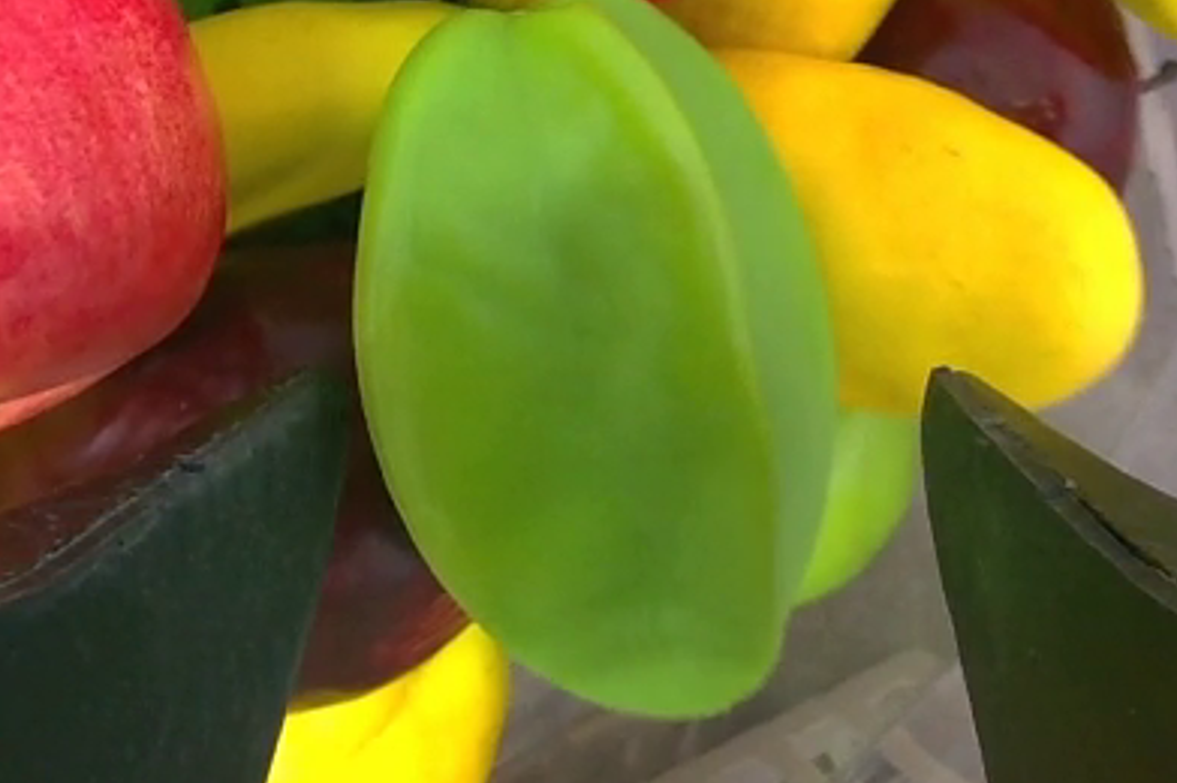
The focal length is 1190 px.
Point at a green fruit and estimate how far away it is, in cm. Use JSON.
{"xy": [597, 332], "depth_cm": 13.5}
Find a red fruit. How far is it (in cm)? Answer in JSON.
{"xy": [1012, 22], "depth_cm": 22.3}
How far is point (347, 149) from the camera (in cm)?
17.9
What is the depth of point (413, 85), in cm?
13.7
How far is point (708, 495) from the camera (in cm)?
14.0
